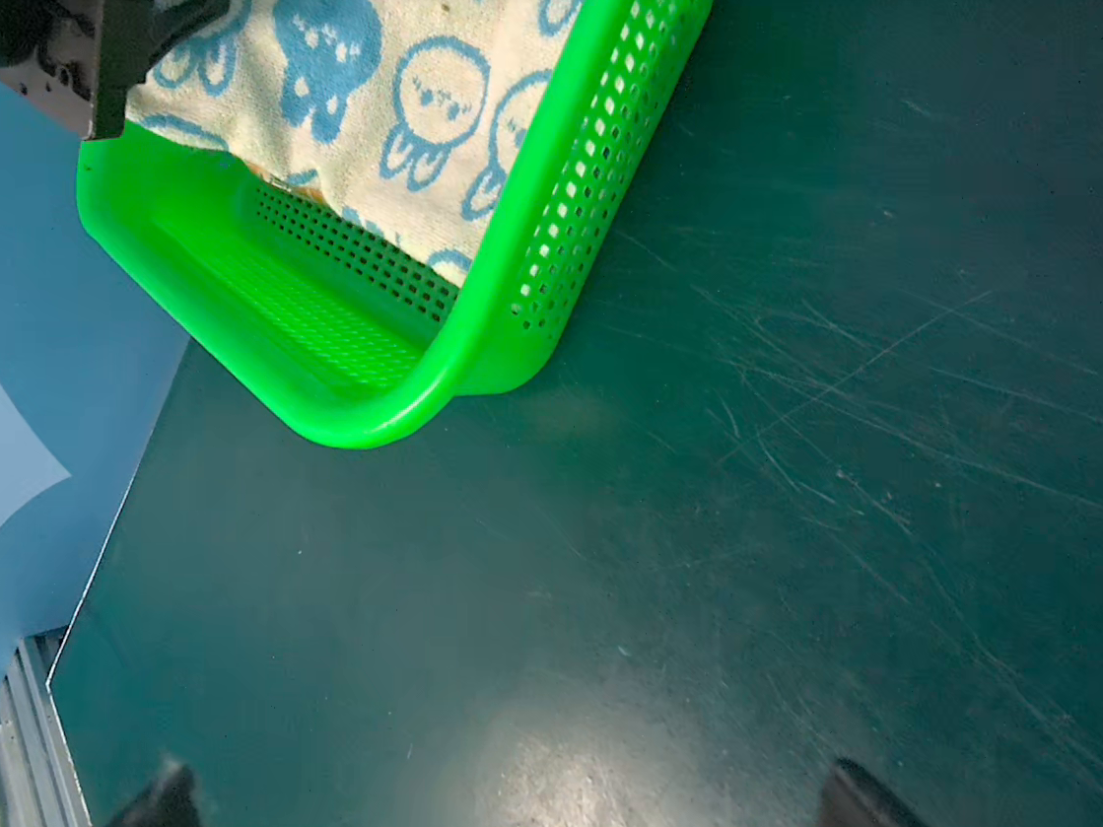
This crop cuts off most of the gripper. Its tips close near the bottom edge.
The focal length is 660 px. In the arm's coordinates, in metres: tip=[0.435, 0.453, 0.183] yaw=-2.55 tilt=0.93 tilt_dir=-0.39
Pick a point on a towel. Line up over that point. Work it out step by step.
Towel: pixel (373, 66)
Where the gripper would land: (781, 698)
Gap right in the image ≈ -0.123 m
Gap up in the image ≈ 0.245 m
Image right, in the arm's axes = (cos(yaw), sin(yaw)) = (cos(-2.55), sin(-2.55)) = (-0.830, -0.558)
Image up, in the arm's axes = (-sin(yaw), cos(yaw)) = (0.558, -0.830)
Move = gap right * image right + gap up * image up = -0.123 * (-0.830, -0.558) + 0.245 * (0.558, -0.830) = (0.239, -0.135) m
Goal = tip + move = (0.435, 0.453) + (0.239, -0.135) = (0.674, 0.318) m
Length of the move = sqrt(0.239^2 + (-0.135)^2) = 0.274 m
Already lined up (within 0.02 m)? 0.274 >= 0.02, so no
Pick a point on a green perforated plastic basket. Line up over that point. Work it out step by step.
Green perforated plastic basket: pixel (340, 329)
Where the gripper would land: (781, 698)
Gap right in the image ≈ -0.182 m
Gap up in the image ≈ 0.157 m
Image right, in the arm's axes = (cos(yaw), sin(yaw)) = (cos(-2.55), sin(-2.55)) = (-0.830, -0.558)
Image up, in the arm's axes = (-sin(yaw), cos(yaw)) = (0.558, -0.830)
Move = gap right * image right + gap up * image up = -0.182 * (-0.830, -0.558) + 0.157 * (0.558, -0.830) = (0.239, -0.029) m
Goal = tip + move = (0.435, 0.453) + (0.239, -0.029) = (0.674, 0.424) m
Length of the move = sqrt(0.239^2 + (-0.029)^2) = 0.241 m
Already lined up (within 0.02 m)? 0.241 >= 0.02, so no
